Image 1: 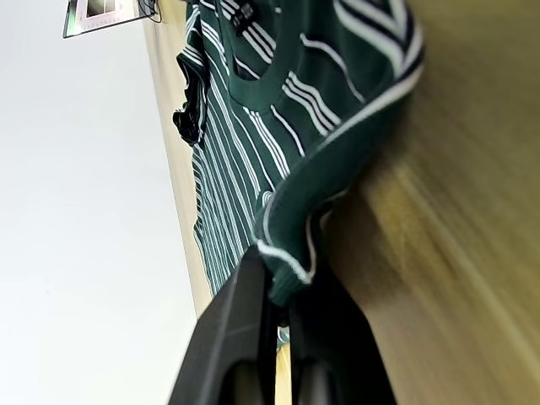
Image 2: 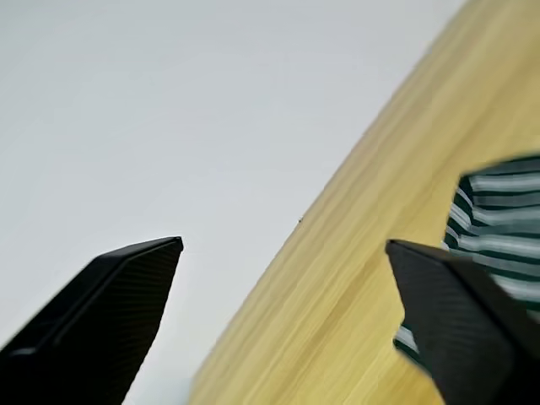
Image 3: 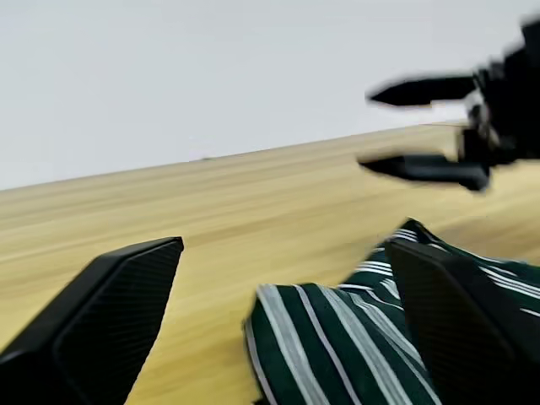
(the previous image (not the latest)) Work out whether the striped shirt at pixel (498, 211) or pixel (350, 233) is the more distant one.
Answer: pixel (350, 233)
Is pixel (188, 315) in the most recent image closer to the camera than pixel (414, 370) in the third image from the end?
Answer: no
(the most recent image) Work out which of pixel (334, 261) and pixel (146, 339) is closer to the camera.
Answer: pixel (146, 339)
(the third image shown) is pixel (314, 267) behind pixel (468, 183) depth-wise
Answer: yes
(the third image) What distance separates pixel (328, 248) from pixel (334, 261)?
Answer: 28 mm
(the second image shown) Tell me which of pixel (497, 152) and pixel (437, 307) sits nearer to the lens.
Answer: pixel (437, 307)
